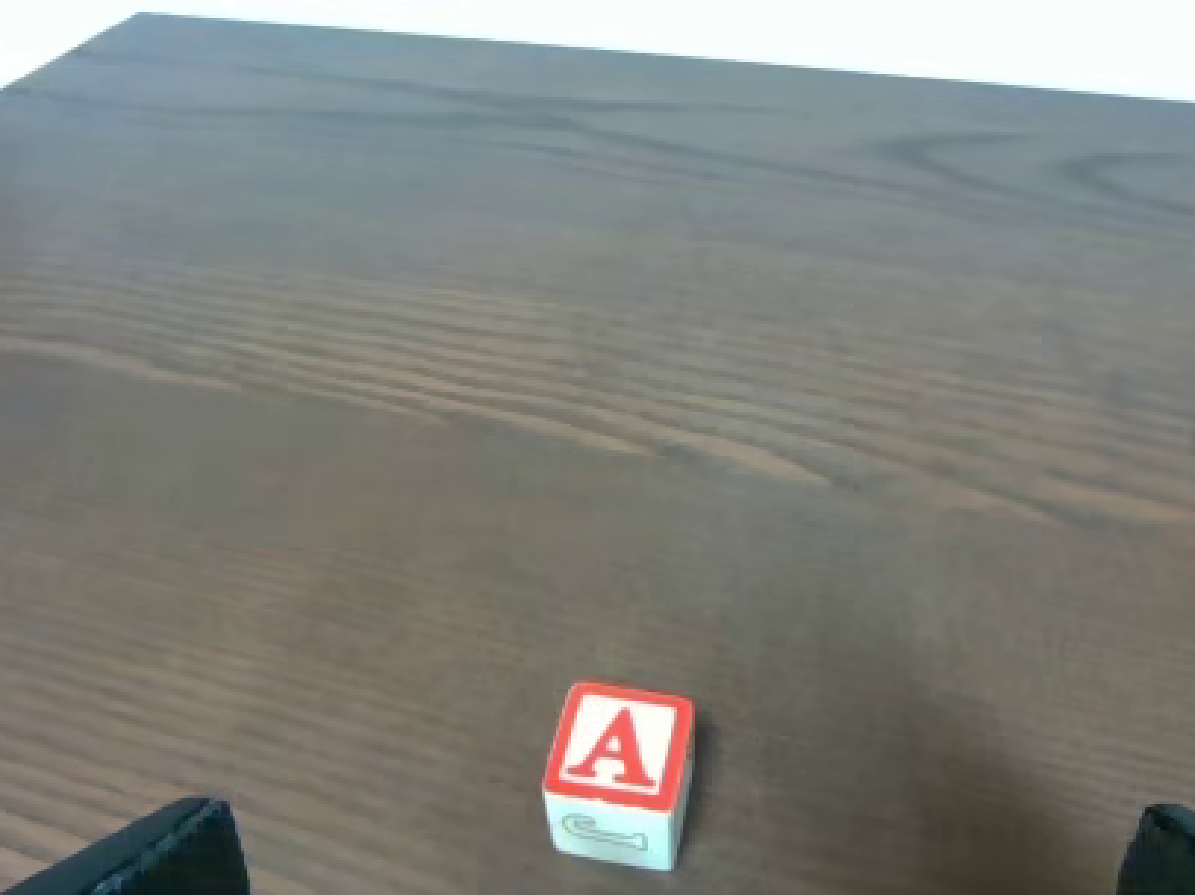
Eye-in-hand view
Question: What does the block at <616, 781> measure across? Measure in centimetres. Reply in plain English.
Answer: A grasp on the block at <616, 781> requires a jaw opening of about 3.1 cm.

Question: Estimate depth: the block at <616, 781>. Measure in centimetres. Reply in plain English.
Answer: Judging by eye, the block at <616, 781> is 21.3 cm from the camera.

